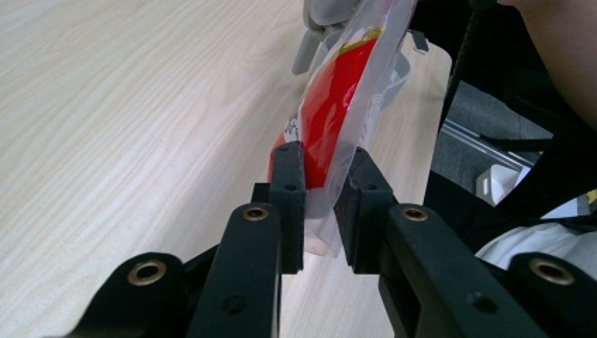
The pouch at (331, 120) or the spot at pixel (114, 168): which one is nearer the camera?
The pouch at (331, 120) sits closer.
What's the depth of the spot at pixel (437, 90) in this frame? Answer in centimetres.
Its depth is about 43.9 cm.
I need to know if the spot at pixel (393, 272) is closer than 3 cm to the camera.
No.
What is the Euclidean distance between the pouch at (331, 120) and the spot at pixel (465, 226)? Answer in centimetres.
It's about 39.5 cm.
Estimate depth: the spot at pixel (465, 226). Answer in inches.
16.3 in or so.
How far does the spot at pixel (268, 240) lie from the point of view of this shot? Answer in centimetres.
Looks like 6.6 cm.
